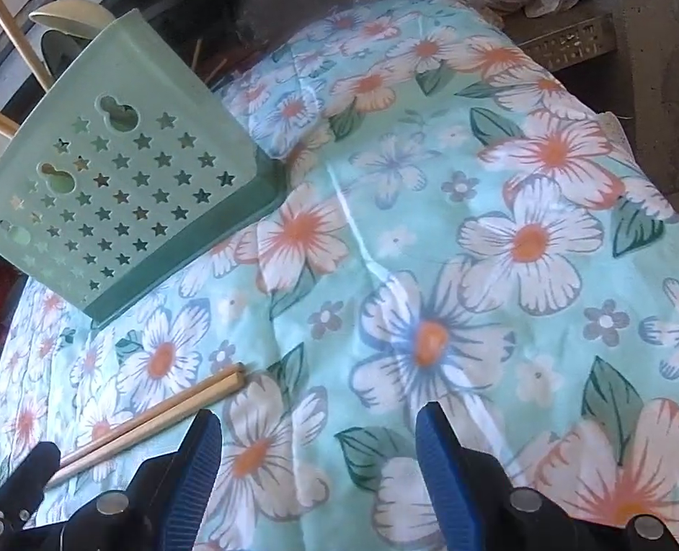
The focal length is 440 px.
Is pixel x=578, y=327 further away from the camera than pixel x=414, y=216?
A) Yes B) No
B)
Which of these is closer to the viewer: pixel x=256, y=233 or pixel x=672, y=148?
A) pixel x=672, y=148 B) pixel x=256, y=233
B)
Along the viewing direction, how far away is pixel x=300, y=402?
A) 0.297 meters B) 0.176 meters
B)
